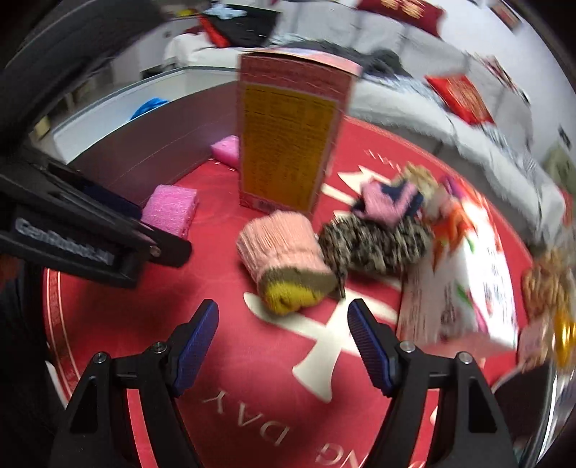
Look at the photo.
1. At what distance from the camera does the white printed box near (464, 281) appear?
About 0.093 meters.
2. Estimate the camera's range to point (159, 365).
About 0.062 meters.
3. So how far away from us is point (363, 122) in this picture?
About 0.408 meters.
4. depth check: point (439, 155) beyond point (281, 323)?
Yes.
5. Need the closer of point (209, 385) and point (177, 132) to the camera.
Point (209, 385).
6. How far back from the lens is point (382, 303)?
About 0.178 meters.
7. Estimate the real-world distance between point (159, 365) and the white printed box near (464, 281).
About 0.154 meters.
